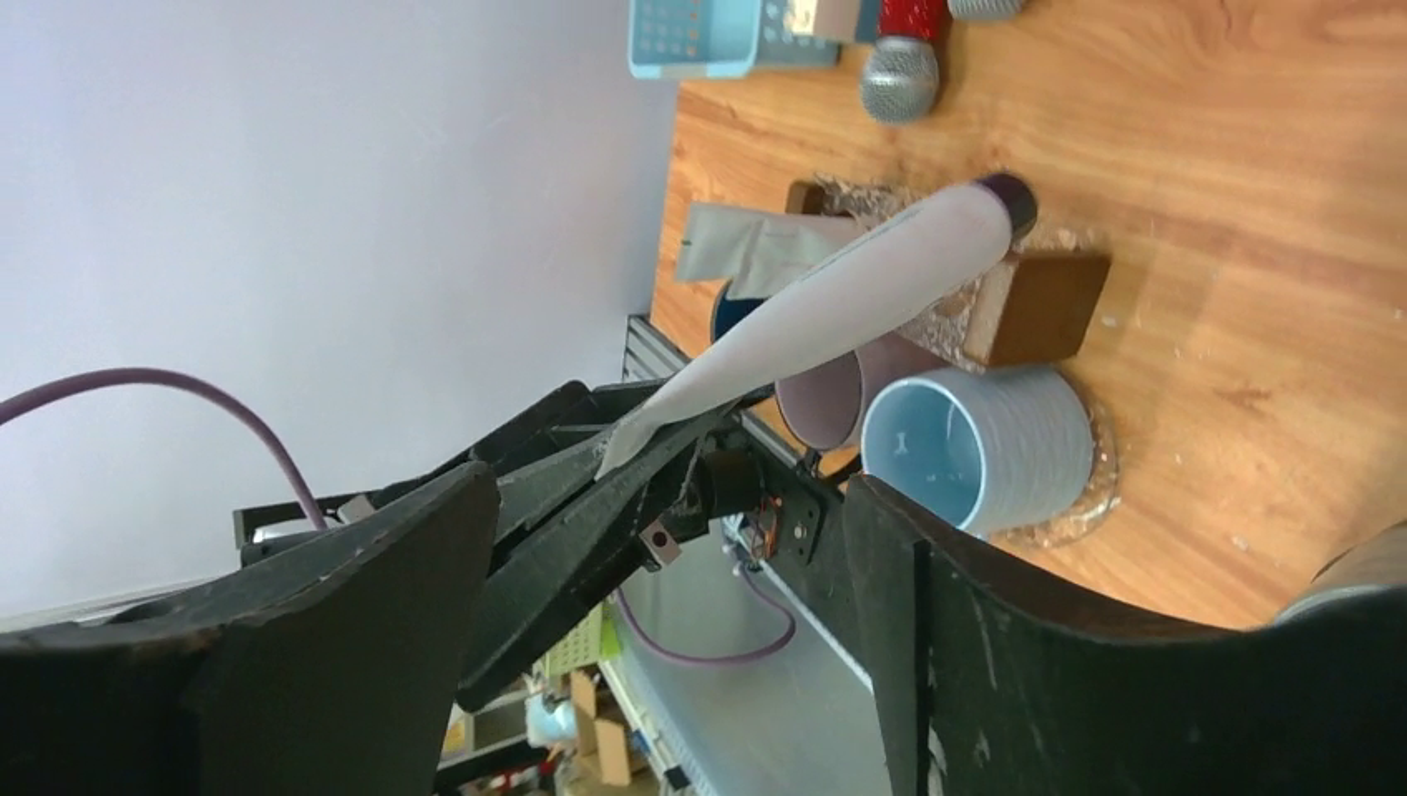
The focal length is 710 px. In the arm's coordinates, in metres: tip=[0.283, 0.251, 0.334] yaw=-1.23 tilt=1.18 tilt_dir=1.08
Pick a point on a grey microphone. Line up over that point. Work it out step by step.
Grey microphone: pixel (901, 67)
Going straight down, the gripper lands at: (1308, 381)
Gap right in the picture ≈ -0.200 m
Gap up in the picture ≈ 0.179 m
Picture right, in the arm's axes = (cos(yaw), sin(yaw)) = (cos(-1.23), sin(-1.23)) = (0.334, -0.942)
Picture up, in the arm's axes = (-sin(yaw), cos(yaw)) = (0.942, 0.334)
Move = gap right × picture right + gap up × picture up = -0.200 × (0.334, -0.942) + 0.179 × (0.942, 0.334) = (0.102, 0.248) m
Goal = tip + move = (0.283, 0.251) + (0.102, 0.248) = (0.385, 0.499) m
Distance to move = √(0.102² + 0.248²) = 0.268 m
Lined up before moving (within 0.02 m)? 0.268 ≥ 0.02, so no
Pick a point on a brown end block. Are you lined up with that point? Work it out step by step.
Brown end block: pixel (1037, 294)
Going straight down, the gripper lands at: (1308, 381)
Gap right in the picture ≈ -0.098 m
Gap up in the picture ≈ 0.039 m
Picture right, in the arm's axes = (cos(yaw), sin(yaw)) = (cos(-1.23), sin(-1.23)) = (0.334, -0.942)
Picture up, in the arm's axes = (-sin(yaw), cos(yaw)) = (0.942, 0.334)
Move = gap right × picture right + gap up × picture up = -0.098 × (0.334, -0.942) + 0.039 × (0.942, 0.334) = (0.004, 0.105) m
Goal = tip + move = (0.283, 0.251) + (0.004, 0.105) = (0.287, 0.356) m
Distance to move = √(0.004² + 0.105²) = 0.105 m
Lined up (within 0.02 m)? 0.105 ≥ 0.02, so no
